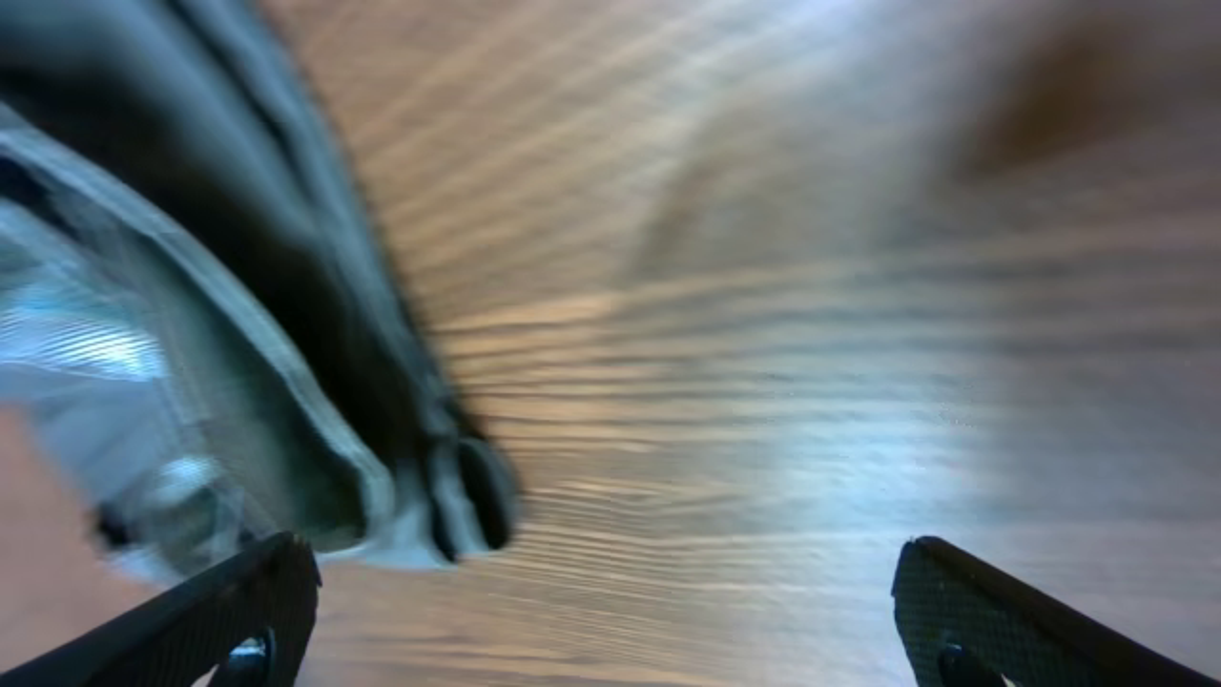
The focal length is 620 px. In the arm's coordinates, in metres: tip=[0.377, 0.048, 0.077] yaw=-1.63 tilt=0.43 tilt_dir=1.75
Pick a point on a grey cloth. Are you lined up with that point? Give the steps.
Grey cloth: pixel (176, 182)
Spot straight below the gripper: (740, 321)
Offset right in the picture ≈ -0.181 m
Offset up in the picture ≈ 0.023 m
Picture right, in the arm's axes = (cos(yaw), sin(yaw)) = (cos(-1.63), sin(-1.63)) = (-0.059, -0.998)
Picture up, in the arm's axes = (-sin(yaw), cos(yaw)) = (0.998, -0.059)
Move = offset right × picture right + offset up × picture up = -0.181 × (-0.059, -0.998) + 0.023 × (0.998, -0.059) = (0.034, 0.179) m
Goal = tip + move = (0.377, 0.048) + (0.034, 0.179) = (0.411, 0.227) m
Distance to move = √(0.034² + 0.179²) = 0.182 m
Lined up (within 0.02 m)? 0.182 ≥ 0.02, so no
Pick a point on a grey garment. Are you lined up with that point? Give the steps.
Grey garment: pixel (155, 79)
Spot straight below the gripper: (740, 321)
Offset right in the picture ≈ -0.189 m
Offset up in the picture ≈ 0.052 m
Picture right, in the arm's axes = (cos(yaw), sin(yaw)) = (cos(-1.63), sin(-1.63)) = (-0.059, -0.998)
Picture up, in the arm's axes = (-sin(yaw), cos(yaw)) = (0.998, -0.059)
Move = offset right × picture right + offset up × picture up = -0.189 × (-0.059, -0.998) + 0.052 × (0.998, -0.059) = (0.063, 0.186) m
Goal = tip + move = (0.377, 0.048) + (0.063, 0.186) = (0.440, 0.234) m
Distance to move = √(0.063² + 0.186²) = 0.196 m
Lined up (within 0.02 m)? 0.196 ≥ 0.02, so no
